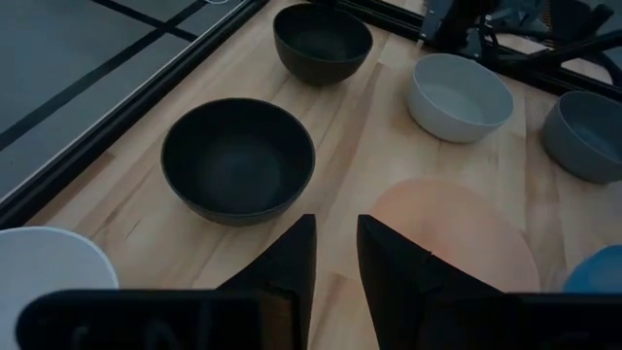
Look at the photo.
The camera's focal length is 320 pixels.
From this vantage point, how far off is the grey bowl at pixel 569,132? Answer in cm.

46.6 cm or so.

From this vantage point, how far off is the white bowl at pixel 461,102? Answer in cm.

54.7 cm or so.

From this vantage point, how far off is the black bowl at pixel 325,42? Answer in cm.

52.7 cm or so.

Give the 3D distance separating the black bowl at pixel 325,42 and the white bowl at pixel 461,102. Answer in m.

Somewhere around 0.258 m.

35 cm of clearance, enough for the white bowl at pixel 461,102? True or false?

True.

